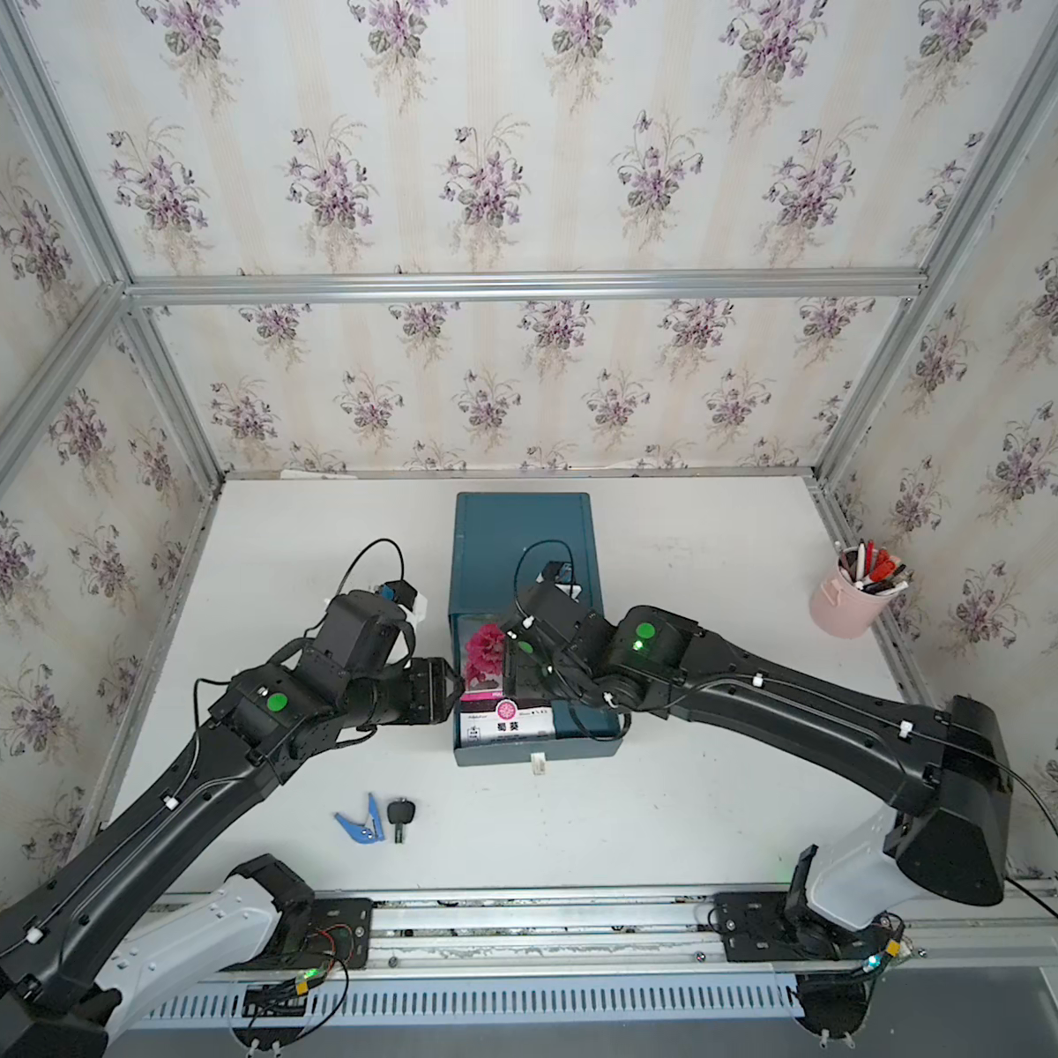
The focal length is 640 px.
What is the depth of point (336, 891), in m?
0.779
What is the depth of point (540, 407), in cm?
116.4
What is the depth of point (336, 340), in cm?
105.0
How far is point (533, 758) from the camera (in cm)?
71.0
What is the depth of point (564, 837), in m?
0.818
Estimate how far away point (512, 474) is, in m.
1.256
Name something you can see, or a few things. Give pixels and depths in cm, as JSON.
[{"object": "pens in cup", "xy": [872, 571], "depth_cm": 96.5}, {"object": "blue plastic clip", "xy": [371, 831], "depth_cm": 80.1}]
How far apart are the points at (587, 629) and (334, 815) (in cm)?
46.9
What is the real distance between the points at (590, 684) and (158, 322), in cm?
89.4
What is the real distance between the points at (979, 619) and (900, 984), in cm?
48.5
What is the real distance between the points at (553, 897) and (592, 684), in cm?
39.7
